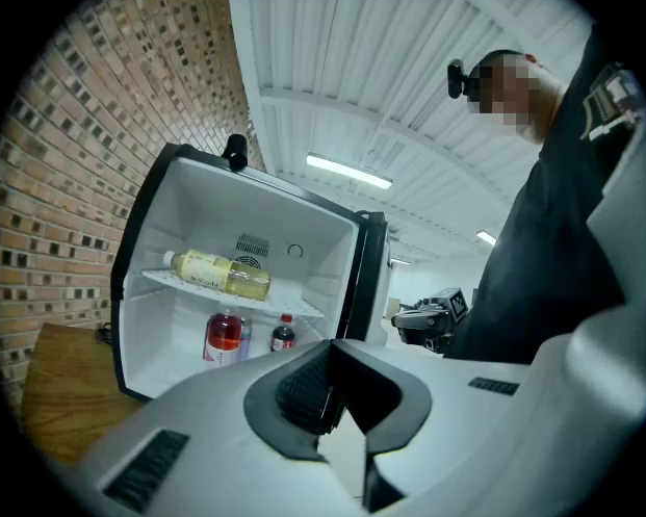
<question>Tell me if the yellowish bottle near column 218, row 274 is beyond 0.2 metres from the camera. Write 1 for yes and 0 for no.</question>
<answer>1</answer>
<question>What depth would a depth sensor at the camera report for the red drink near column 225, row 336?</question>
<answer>Approximately 0.256 metres.</answer>
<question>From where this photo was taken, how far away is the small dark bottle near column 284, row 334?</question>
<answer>Approximately 0.392 metres.</answer>
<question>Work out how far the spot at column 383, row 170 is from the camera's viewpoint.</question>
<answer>Approximately 2.326 metres.</answer>
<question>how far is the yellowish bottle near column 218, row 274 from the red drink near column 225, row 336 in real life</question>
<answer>Approximately 0.121 metres.</answer>
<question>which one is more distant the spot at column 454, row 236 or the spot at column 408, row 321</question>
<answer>The spot at column 454, row 236.</answer>
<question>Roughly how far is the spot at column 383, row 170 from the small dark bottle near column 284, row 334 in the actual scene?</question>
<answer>Approximately 2.797 metres.</answer>
